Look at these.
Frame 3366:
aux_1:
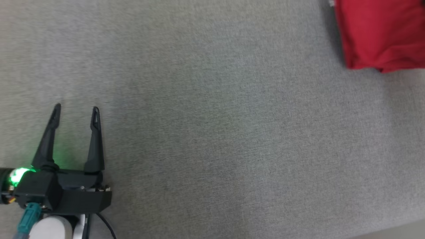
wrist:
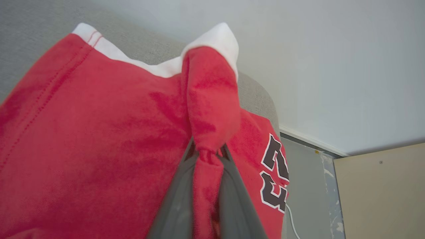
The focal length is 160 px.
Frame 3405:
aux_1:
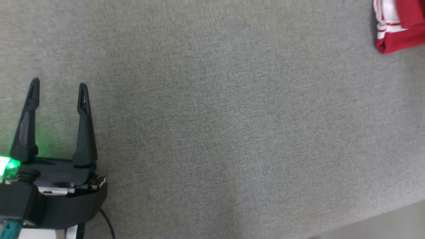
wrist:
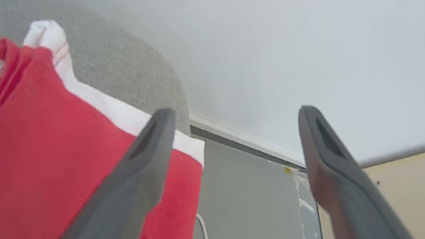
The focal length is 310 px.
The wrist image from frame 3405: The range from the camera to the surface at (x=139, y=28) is 43.1 cm.
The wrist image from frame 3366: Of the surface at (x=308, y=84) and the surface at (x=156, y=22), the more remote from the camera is the surface at (x=308, y=84).
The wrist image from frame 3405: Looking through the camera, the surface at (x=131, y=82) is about 31.1 cm away.
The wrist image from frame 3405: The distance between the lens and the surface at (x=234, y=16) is 40.5 cm.
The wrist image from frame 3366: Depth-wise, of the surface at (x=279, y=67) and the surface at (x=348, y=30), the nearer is the surface at (x=348, y=30).
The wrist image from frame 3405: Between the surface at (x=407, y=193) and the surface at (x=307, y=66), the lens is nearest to the surface at (x=307, y=66).
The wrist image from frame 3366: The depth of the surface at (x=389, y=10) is 25.6 cm.
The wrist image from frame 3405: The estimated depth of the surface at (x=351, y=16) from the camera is 38.9 cm.
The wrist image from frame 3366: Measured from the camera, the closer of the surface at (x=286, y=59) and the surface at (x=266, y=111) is the surface at (x=266, y=111).
